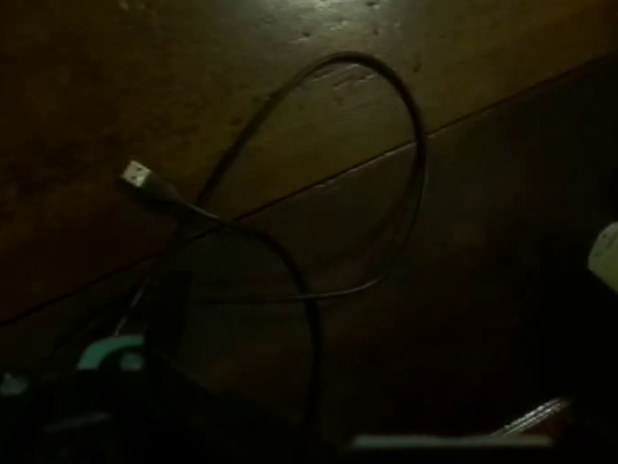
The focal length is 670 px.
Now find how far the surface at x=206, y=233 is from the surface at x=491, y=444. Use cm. Roughly 32.6 centimetres.
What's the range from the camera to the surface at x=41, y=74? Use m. Roughly 0.370 metres.
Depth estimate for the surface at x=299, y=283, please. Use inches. Roughly 17.3 inches.
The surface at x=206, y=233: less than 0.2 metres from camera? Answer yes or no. No.
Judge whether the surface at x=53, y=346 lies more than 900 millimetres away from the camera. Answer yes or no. No.
